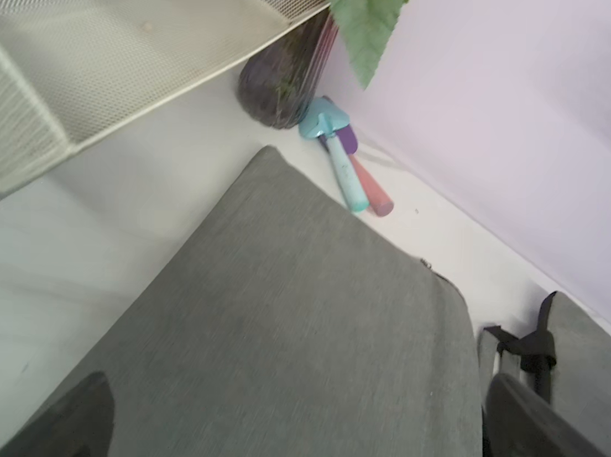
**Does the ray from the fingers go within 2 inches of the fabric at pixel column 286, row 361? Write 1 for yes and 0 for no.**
0

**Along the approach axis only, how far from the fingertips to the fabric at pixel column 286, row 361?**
approx. 5.0 inches

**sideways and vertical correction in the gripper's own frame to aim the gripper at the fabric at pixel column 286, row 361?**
left by 0.6 inches; down by 5.7 inches

